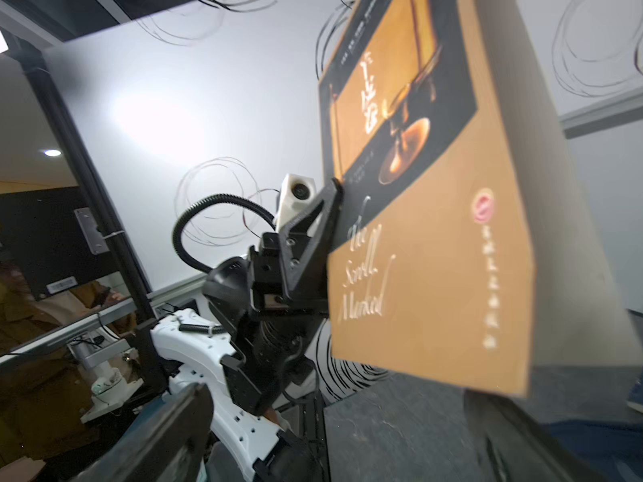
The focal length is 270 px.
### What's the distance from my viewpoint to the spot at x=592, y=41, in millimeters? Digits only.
490

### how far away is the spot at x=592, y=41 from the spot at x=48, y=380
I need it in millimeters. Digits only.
2076

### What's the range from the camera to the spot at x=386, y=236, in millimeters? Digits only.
123

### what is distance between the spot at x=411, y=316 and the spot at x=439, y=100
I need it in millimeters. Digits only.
76

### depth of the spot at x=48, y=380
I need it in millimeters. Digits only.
1239

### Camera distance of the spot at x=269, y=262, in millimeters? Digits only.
225

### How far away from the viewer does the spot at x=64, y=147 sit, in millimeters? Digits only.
614

